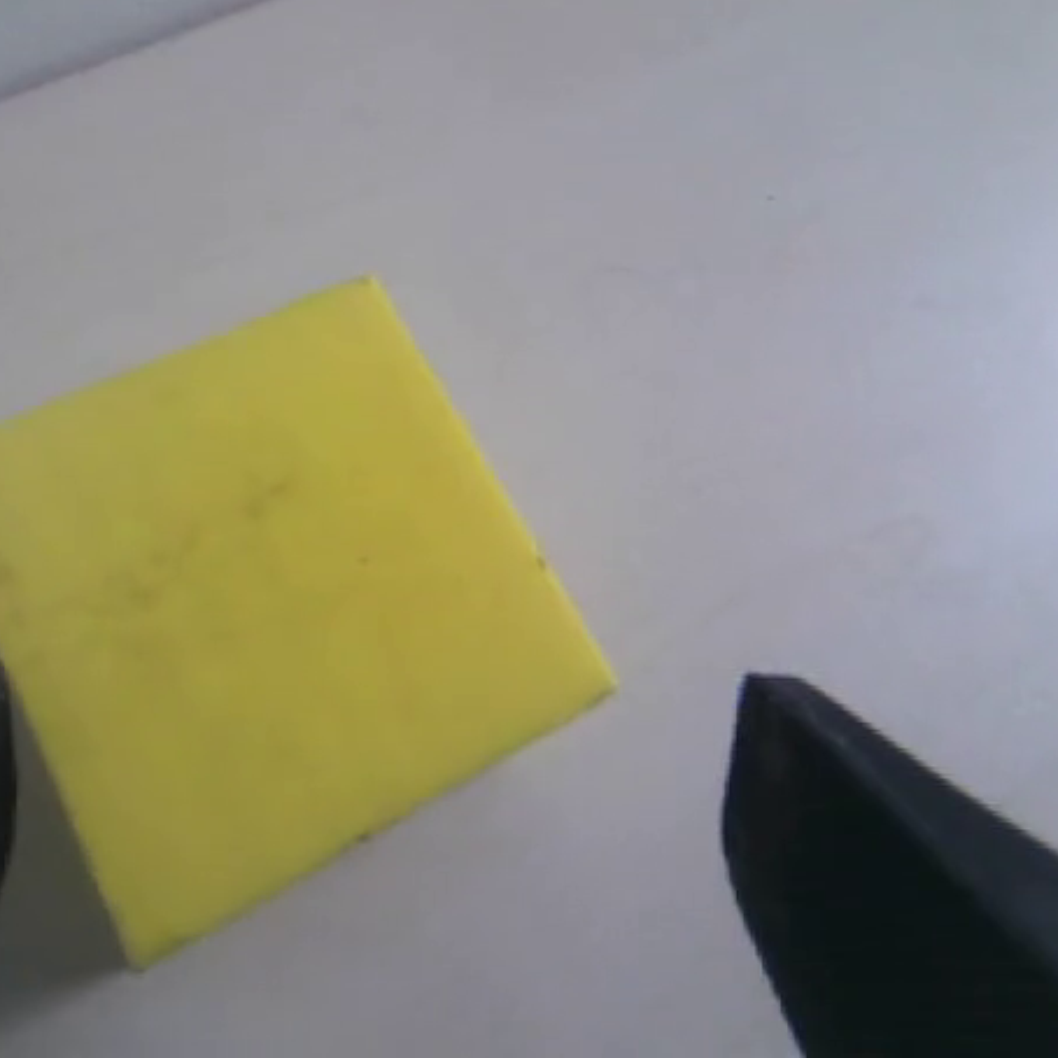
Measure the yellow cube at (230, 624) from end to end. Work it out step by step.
Actual span: about 5.8 cm
Edges: (28, 712), (509, 503)
Span in the image = sqrt((509 - 28)^2 + (712 - 503)^2) = 524 px
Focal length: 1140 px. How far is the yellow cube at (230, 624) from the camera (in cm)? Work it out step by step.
Depth = focal length * actual span / span in the image = 1140 * 5.8 / 524 = 12.6 cm
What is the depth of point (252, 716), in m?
0.12
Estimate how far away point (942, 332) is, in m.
0.23
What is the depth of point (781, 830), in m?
0.11
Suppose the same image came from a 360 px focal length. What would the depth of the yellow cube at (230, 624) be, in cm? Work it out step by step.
Depth = focal length * actual span / span in the image = 360 * 5.8 / 524 = 4.0 cm
